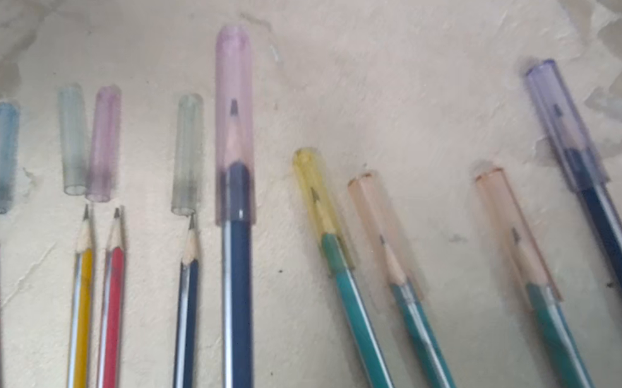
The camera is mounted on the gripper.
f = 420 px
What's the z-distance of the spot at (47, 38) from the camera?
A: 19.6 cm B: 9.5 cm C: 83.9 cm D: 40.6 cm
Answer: A: 19.6 cm
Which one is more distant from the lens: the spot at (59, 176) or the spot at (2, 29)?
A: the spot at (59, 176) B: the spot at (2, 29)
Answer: B: the spot at (2, 29)
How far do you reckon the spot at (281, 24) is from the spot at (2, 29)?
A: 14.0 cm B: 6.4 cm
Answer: A: 14.0 cm
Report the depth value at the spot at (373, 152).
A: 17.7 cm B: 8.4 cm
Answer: A: 17.7 cm
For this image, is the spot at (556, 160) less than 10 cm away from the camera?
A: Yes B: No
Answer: B: No
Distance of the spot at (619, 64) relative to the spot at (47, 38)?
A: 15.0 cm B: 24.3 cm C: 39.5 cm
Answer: B: 24.3 cm
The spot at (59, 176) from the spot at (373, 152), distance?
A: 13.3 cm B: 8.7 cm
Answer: A: 13.3 cm
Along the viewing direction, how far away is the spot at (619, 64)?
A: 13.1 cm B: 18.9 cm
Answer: B: 18.9 cm
